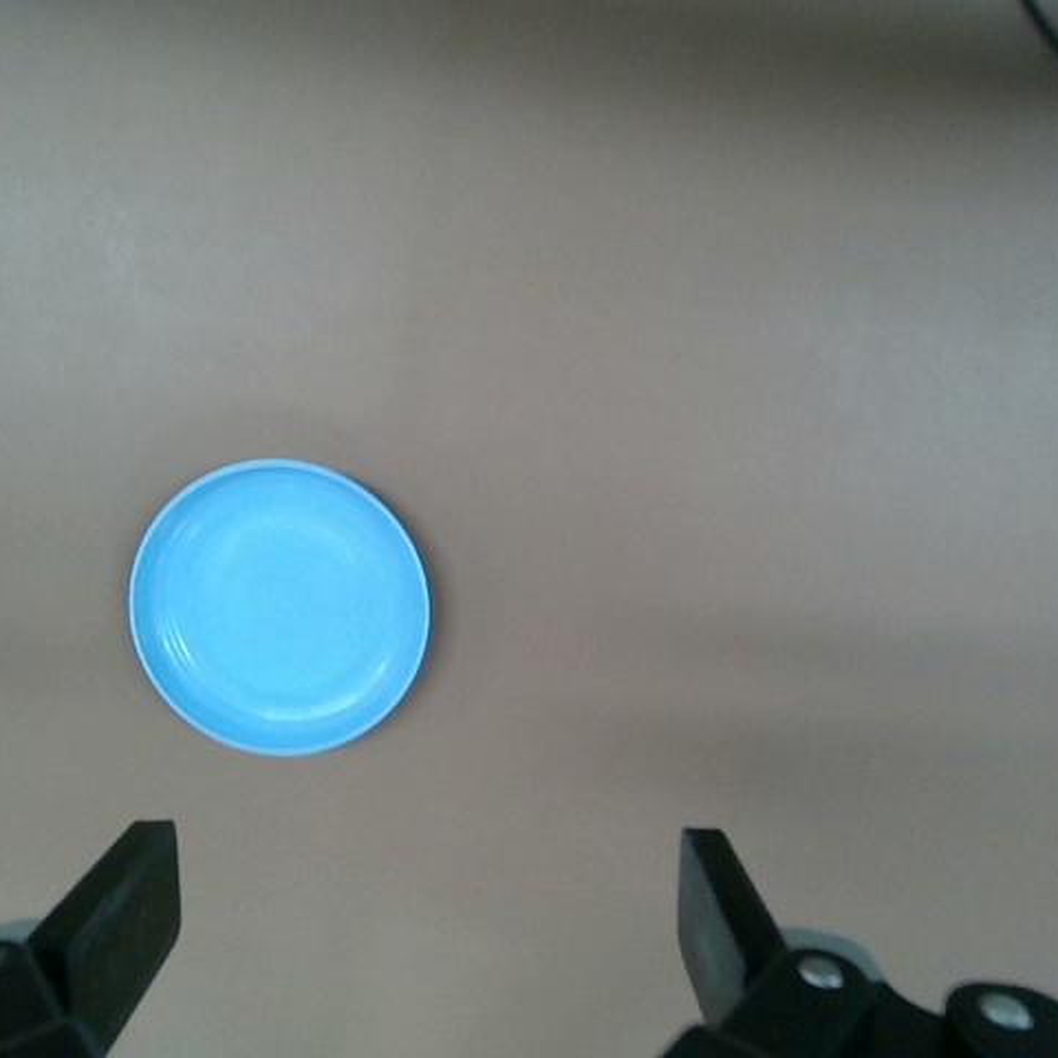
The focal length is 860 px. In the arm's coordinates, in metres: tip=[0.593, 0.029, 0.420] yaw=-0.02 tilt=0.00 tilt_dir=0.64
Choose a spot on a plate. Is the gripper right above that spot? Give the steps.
Plate: at (278, 585)
Spot straight below the gripper: (469, 550)
Gap right in the image ≈ -0.129 m
Gap up in the image ≈ -0.022 m
Image right, in the arm's axes = (cos(yaw), sin(yaw)) = (cos(-0.02), sin(-0.02)) = (1.000, -0.020)
Image up, in the arm's axes = (-sin(yaw), cos(yaw)) = (0.020, 1.000)
Move = gap right × image right + gap up × image up = -0.129 × (1.000, -0.020) + (-0.022) × (0.020, 1.000) = (-0.129, -0.019) m
Target = tip + move = (0.593, 0.029) + (-0.129, -0.019) = (0.464, 0.010) m
Distance to move = √((-0.129)² + (-0.019)²) = 0.130 m
Lined up (within 0.02 m)? 0.130 ≥ 0.02, so no
